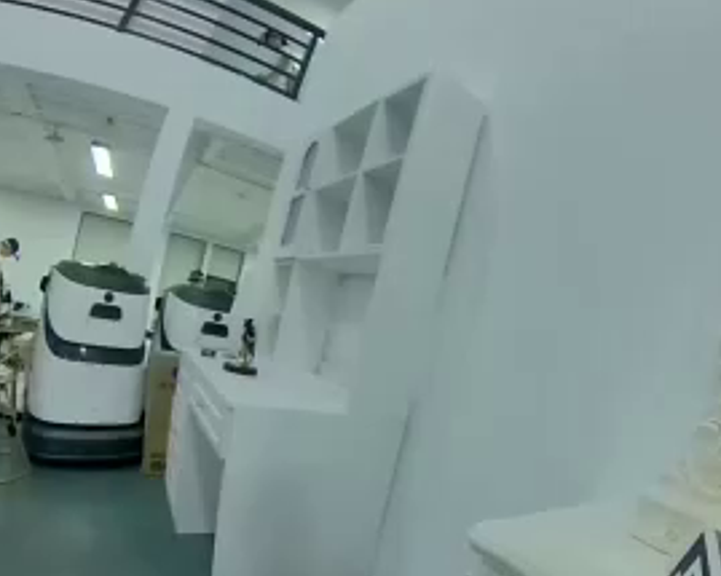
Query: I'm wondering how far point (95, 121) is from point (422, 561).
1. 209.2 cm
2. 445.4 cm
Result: 2
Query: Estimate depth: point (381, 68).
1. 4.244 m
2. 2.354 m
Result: 2
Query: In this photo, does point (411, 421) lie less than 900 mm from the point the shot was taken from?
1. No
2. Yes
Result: 1
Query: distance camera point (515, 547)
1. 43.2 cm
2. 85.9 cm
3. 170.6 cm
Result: 1
